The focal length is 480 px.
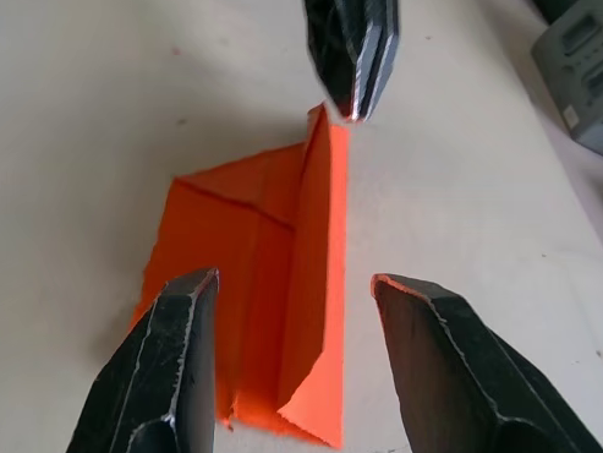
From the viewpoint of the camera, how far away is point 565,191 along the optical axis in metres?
0.323

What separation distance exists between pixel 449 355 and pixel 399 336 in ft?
0.073

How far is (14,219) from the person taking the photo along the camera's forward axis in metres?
0.132

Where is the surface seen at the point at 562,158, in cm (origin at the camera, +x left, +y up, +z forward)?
(-17.5, 4.6, 33.3)

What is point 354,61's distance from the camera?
0.474ft

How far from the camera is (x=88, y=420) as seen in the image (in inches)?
2.28

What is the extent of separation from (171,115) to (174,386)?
0.145 meters

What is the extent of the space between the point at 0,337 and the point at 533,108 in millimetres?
364

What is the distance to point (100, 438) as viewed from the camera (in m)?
0.055

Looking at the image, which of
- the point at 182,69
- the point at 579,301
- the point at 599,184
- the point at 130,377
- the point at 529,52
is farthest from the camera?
the point at 529,52

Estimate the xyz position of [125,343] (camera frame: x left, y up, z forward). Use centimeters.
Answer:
(2.6, -1.7, 6.8)

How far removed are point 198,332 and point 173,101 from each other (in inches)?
5.49

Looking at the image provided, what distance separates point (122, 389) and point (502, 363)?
0.051 metres

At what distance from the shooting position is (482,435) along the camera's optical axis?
0.062m

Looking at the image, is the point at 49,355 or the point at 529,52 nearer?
the point at 49,355

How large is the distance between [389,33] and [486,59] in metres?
0.246

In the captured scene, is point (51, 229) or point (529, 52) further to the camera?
point (529, 52)

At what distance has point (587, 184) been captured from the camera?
32.8cm

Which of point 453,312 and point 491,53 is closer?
point 453,312

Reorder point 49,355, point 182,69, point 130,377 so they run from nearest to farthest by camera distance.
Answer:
point 130,377 → point 49,355 → point 182,69

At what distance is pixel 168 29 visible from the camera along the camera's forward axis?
8.21 inches

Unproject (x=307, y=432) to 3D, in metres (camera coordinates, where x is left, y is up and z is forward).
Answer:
(-0.002, -0.059, 0.136)

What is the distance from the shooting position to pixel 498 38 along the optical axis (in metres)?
0.386
